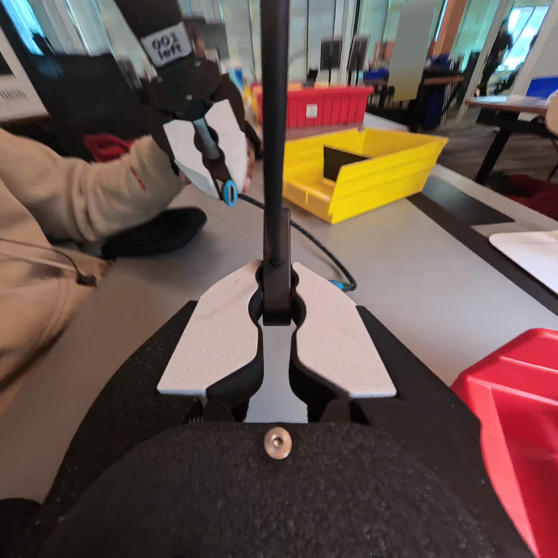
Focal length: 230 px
> How far does the surface at x=366, y=398 lie from the point of view of this shot?
A. 0.06 metres
B. 0.09 metres
A
> Camera-wise, the surface at x=53, y=255 or the surface at x=522, y=118, which is closer?
A. the surface at x=53, y=255
B. the surface at x=522, y=118
A
> Depth of the surface at x=16, y=193 from the viewer?
A. 0.16 metres
B. 0.66 metres
C. 0.32 metres
D. 1.37 metres
C
